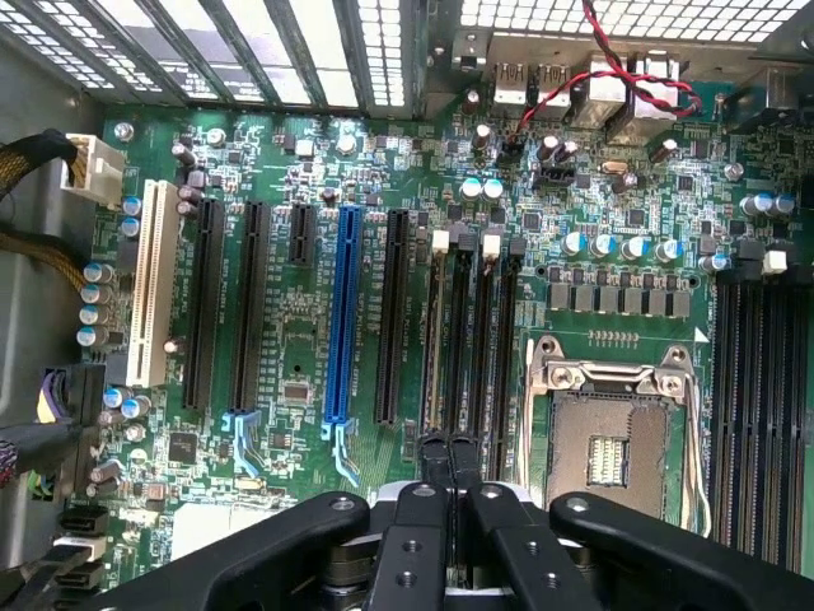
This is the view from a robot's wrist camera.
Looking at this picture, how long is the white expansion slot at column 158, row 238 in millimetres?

85

